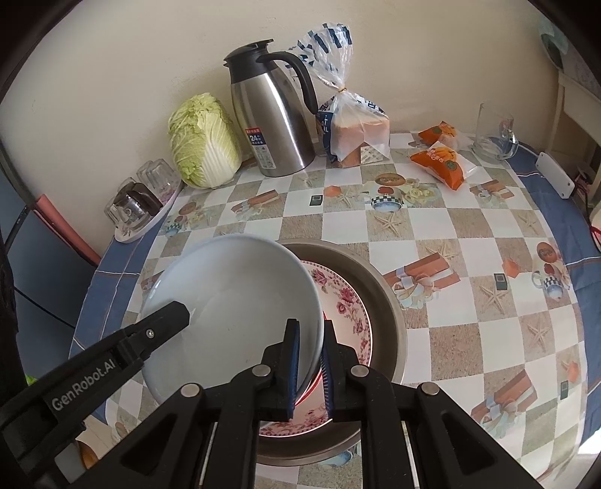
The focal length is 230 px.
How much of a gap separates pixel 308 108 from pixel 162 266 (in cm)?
39.5

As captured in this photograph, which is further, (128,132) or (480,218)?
(128,132)

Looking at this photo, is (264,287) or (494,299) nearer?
(264,287)

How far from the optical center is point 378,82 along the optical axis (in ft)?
1.19

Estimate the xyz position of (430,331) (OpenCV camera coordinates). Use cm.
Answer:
(14.1, 7.4, 22.4)

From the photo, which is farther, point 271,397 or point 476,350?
point 476,350

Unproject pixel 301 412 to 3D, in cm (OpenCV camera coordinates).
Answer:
(-0.3, 13.2, 17.7)

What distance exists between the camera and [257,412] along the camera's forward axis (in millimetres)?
60

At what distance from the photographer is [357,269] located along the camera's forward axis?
0.746ft

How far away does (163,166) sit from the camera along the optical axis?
0.51 m

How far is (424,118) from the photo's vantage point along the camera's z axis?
16.04 inches

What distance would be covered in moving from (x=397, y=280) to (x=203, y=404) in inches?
10.06

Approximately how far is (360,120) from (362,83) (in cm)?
16.6

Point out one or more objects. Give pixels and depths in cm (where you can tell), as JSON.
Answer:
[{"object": "steel basin", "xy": [387, 301], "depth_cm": 19.8}, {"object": "bread bag", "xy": [353, 127], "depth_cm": 32.1}, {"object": "pale blue-grey bowl", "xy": [233, 305], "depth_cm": 14.7}, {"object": "napa cabbage", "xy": [203, 143], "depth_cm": 36.5}, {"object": "glass mug", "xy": [493, 135]}, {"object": "steel thermos jug", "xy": [274, 120], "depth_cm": 34.9}]

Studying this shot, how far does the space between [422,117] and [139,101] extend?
735 mm

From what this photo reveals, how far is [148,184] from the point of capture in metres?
0.51

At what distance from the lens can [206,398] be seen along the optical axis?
0.212ft

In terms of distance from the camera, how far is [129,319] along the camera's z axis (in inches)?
13.50
